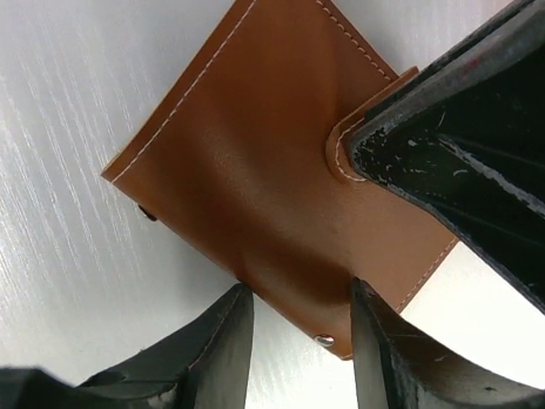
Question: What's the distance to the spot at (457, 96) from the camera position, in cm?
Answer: 8.6 cm.

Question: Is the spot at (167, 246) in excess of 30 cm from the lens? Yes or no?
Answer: No.

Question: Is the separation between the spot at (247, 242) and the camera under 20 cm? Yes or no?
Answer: Yes.

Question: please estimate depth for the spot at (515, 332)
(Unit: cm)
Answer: 19.6 cm.

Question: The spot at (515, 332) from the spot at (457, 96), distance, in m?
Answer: 0.153 m.

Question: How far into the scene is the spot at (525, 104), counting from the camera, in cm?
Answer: 7.6 cm.

